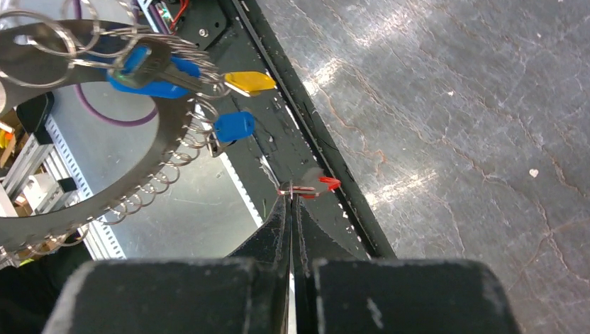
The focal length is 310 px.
1. From the camera, how far is the surface at column 388, row 95?
A. 14.5 cm
B. 30.4 cm
C. 63.6 cm
B. 30.4 cm
2. From the camera, how far is the surface at column 164, row 71?
A. 6.2 cm
B. 4.0 cm
C. 14.5 cm
D. 9.5 cm
C. 14.5 cm
3. From the camera, how far is the surface at column 491, row 206?
A. 60.3 cm
B. 28.4 cm
B. 28.4 cm
4. From the camera, how far is the surface at column 180, row 188?
A. 92.7 cm
B. 47.4 cm
C. 24.2 cm
D. 12.4 cm
B. 47.4 cm
5. From the camera, how far is the surface at column 430, row 20?
A. 27.2 cm
B. 56.1 cm
C. 39.1 cm
A. 27.2 cm
6. From the camera, how far is the surface at column 411, row 34?
A. 50.6 cm
B. 15.7 cm
C. 8.7 cm
D. 28.2 cm
D. 28.2 cm
7. How far is the surface at column 393, row 167 from me, looking through this camera?
A. 55.8 cm
B. 31.8 cm
B. 31.8 cm
8. Estimate, in the real 3D scene, the distance from the surface at column 388, row 95 to the surface at column 393, row 167.
A. 7.3 cm
B. 2.0 cm
C. 1.0 cm
D. 3.8 cm
A. 7.3 cm
